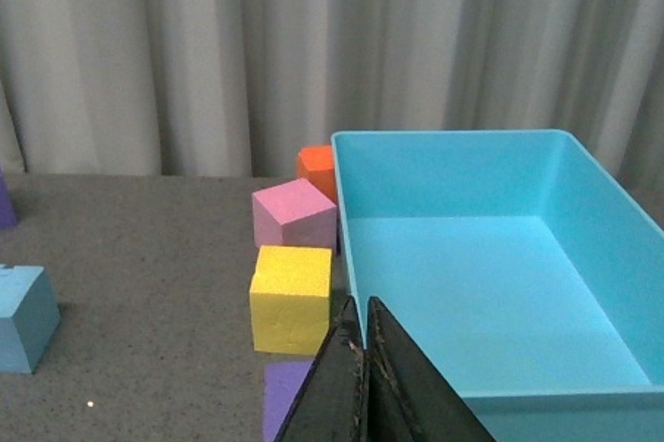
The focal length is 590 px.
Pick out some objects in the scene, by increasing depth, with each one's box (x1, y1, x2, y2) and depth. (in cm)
yellow cube: [250, 245, 332, 355], 44.1 cm
pink cube: [253, 179, 338, 250], 52.7 cm
orange cube: [297, 145, 338, 204], 60.6 cm

